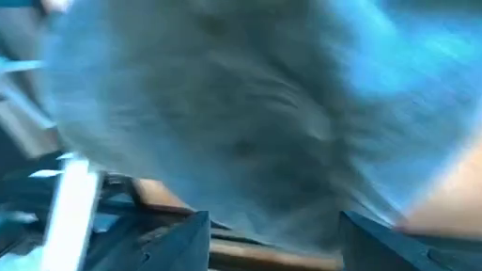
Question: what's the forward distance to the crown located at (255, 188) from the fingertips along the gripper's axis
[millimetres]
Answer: 45

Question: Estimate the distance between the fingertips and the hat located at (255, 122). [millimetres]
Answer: 56

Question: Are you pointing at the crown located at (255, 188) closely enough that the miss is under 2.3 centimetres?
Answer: Yes

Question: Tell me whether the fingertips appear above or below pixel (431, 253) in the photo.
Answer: Above

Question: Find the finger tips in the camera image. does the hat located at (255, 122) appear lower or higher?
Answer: Higher

